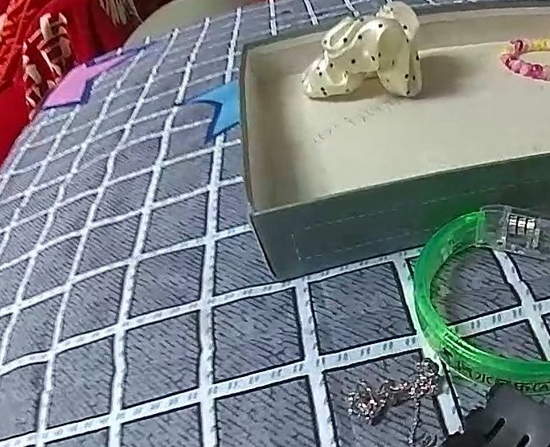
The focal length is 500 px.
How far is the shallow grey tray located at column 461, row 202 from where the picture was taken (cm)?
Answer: 17.8 centimetres
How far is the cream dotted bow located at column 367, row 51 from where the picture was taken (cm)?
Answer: 26.8 centimetres
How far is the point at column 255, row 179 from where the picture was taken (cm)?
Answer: 21.3 centimetres
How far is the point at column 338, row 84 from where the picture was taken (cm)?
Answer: 29.5 centimetres
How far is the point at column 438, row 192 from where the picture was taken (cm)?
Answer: 17.4 centimetres
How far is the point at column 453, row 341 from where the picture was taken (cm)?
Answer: 14.2 centimetres
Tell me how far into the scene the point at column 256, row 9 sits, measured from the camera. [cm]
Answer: 56.1 centimetres
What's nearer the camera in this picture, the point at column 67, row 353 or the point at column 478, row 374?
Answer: the point at column 478, row 374
